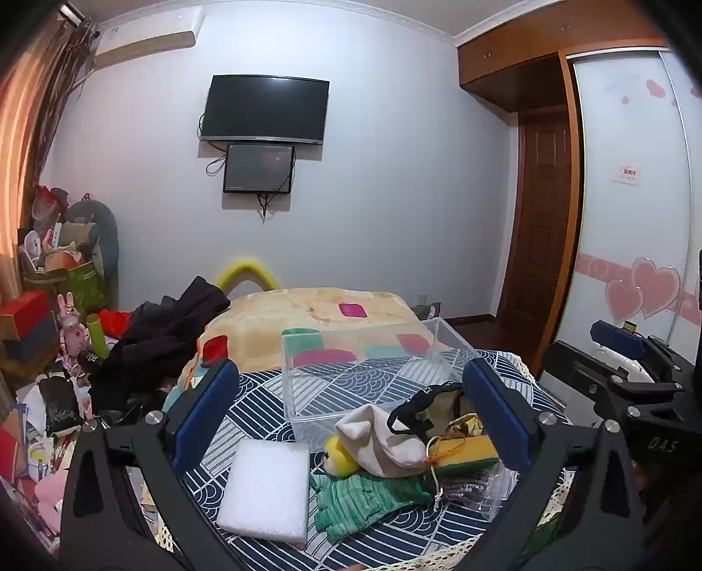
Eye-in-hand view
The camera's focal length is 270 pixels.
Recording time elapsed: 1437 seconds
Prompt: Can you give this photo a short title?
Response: Robot grippers in a cluttered bedroom

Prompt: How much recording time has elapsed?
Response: The elapsed recording time is 1437 seconds.

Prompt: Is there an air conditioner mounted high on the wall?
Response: Yes, there is.

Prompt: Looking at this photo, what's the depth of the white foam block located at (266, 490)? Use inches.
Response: The camera is 7.4in from the white foam block located at (266, 490).

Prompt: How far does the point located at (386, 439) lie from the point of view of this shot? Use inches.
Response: 8.3in from the camera.

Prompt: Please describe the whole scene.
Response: Two dark gripper arms with blue pads reach over a patterned cloth holding a clear plastic bin, a white block, a green knitted item and other small objects. Behind them is a bed, with two screens on the pale wall. Clutter is piled on the left, and a wardrobe with pink hearts stands on the right.

